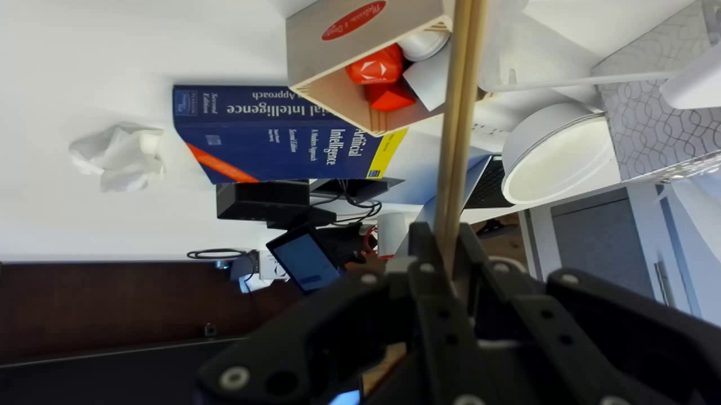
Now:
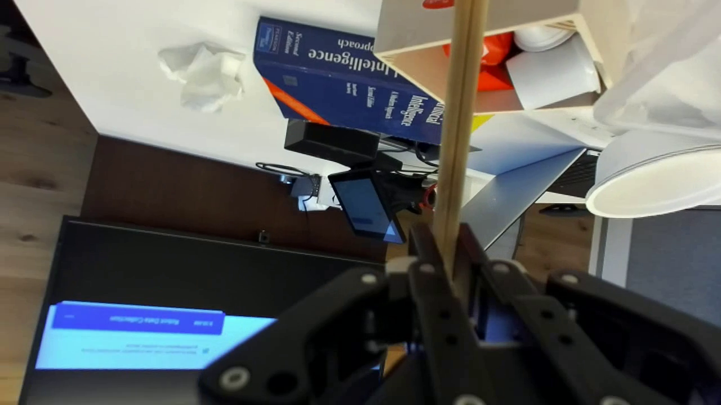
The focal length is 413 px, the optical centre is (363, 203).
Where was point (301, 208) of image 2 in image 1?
[243, 290]
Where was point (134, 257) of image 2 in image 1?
[65, 392]
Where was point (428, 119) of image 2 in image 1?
[350, 152]
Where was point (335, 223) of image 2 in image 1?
[283, 298]
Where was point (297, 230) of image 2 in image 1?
[244, 314]
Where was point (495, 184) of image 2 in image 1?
[426, 213]
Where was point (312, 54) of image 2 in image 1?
[230, 109]
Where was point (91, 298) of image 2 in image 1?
out of view
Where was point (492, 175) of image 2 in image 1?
[420, 205]
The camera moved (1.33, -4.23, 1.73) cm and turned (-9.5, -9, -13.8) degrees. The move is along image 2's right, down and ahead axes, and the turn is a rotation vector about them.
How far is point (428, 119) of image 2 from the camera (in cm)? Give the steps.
In image 1: (350, 152)
Lens distortion: small
Corrected for the turn = (350, 152) rotated by (9.5, 9, 13.8) degrees = (437, 86)
Shift in y = 86 - 119 = -33 px
Pixels from centre = 86 - 203 = -117 px
Depth = (focal length × move down - pixels from centre × move ahead) / shift = (413 × (-4.23) - (-117) × 1.73) / (-33) = (-1746.99 - (-202.41)) / (-33) = -1544.58 / (-33) = 46.8 cm
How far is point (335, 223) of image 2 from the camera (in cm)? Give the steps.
In image 1: (283, 298)
Lens distortion: small
Corrected for the turn = (283, 298) rotated by (9.5, 9, 13.8) degrees = (338, 214)
Shift in y = 214 - 223 = -9 px, too small to triangulate
Estimated depth ≈ 172.3 cm
